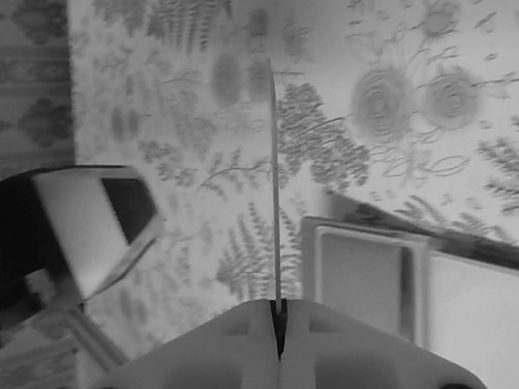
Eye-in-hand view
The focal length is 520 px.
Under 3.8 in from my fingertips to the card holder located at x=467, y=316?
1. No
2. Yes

1

